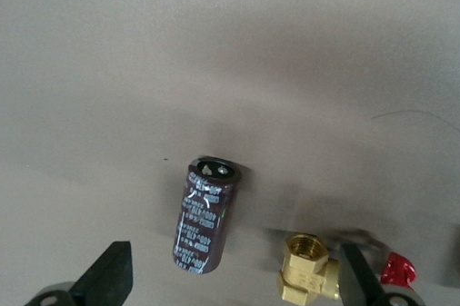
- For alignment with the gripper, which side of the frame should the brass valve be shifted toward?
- Left.
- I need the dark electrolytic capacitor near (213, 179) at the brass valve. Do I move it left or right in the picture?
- Right.
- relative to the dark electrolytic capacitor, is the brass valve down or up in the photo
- Down.
